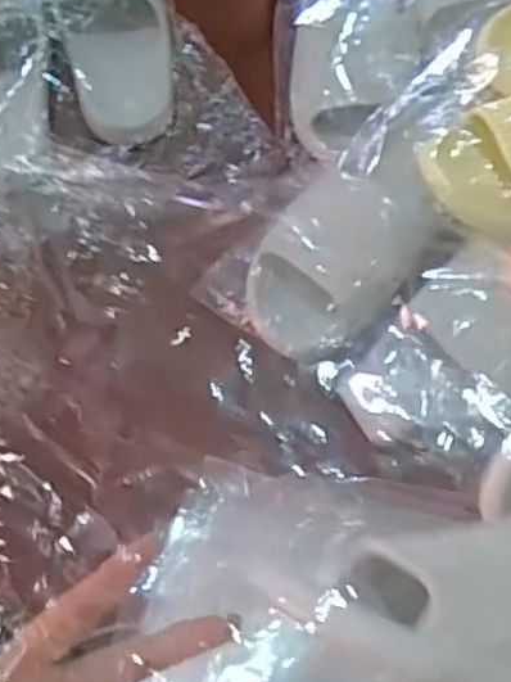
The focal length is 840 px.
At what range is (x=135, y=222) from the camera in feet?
2.22

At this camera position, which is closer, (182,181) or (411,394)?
(411,394)

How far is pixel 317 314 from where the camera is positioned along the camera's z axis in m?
0.62

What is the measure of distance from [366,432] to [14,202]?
0.33 m

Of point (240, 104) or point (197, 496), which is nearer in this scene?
point (197, 496)

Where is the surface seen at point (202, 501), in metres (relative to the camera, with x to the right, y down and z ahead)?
(-0.034, 0.103, 0.528)

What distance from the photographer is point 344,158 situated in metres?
0.66

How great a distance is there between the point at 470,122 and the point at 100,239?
29.4 centimetres

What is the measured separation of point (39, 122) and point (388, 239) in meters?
0.31

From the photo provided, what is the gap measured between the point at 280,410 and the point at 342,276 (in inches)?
4.57

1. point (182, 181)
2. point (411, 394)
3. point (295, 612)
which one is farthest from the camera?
point (182, 181)

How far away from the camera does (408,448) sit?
0.56 meters

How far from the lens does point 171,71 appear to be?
0.79 metres

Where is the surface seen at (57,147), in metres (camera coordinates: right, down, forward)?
(-0.165, -0.161, 0.704)

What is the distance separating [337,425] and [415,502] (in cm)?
8.1

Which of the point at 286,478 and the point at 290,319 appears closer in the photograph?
the point at 286,478

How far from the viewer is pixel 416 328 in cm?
60.2

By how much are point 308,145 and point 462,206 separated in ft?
0.56

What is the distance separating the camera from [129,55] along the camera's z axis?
2.536 feet

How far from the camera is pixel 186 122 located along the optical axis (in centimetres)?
75.4

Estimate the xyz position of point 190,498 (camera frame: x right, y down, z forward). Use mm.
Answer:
(-42, 102, 534)

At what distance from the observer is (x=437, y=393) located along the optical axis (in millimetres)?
581

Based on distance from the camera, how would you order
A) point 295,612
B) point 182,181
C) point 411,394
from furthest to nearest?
point 182,181, point 411,394, point 295,612
